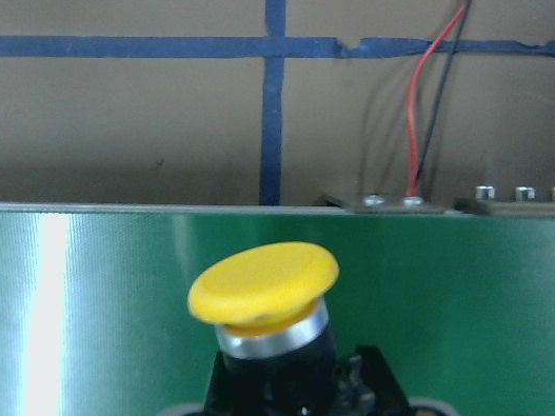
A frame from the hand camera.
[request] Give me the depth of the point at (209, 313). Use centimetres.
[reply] 13.0
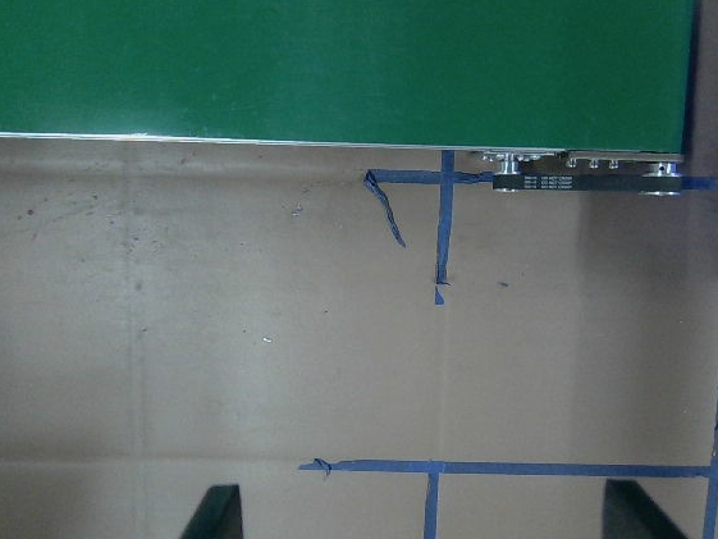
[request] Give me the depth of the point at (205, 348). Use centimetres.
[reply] 48.8
